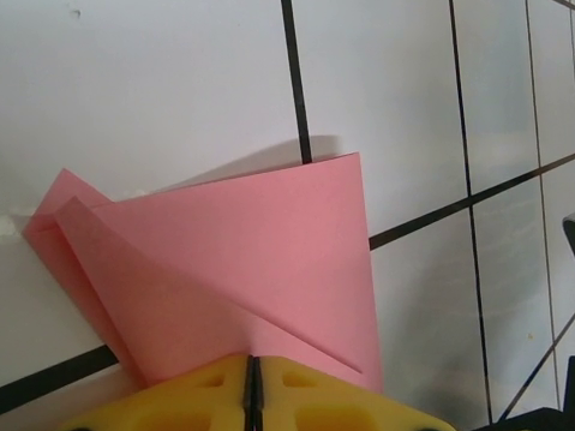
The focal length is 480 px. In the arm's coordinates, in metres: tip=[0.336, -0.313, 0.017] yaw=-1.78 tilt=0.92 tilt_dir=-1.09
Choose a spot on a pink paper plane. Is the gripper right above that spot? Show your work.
Pink paper plane: pixel (250, 239)
Where the gripper would land: (228, 370)
Offset right in the image ≈ 0.005 m
Offset up in the image ≈ 0.027 m
Image right, in the arm's axes = (cos(yaw), sin(yaw)) = (cos(-1.78), sin(-1.78)) = (-0.208, -0.978)
Image up, in the arm's axes = (-sin(yaw), cos(yaw)) = (0.978, -0.208)
Move = offset right × image right + offset up × image up = 0.005 × (-0.208, -0.978) + 0.027 × (0.978, -0.208) = (0.025, -0.011) m
Target = tip + move = (0.336, -0.313) + (0.025, -0.011) = (0.361, -0.324) m
Length of the move = √(0.025² + (-0.011)²) = 0.027 m
Lined up (within 0.02 m)? 0.027 ≥ 0.02, so no
